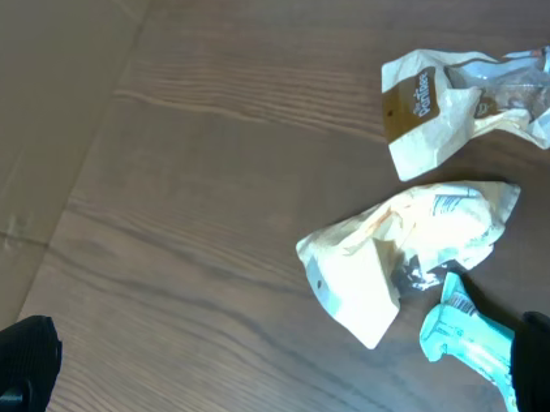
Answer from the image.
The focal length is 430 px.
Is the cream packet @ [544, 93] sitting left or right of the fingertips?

Right.

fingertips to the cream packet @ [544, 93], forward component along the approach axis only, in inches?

11.9 in.

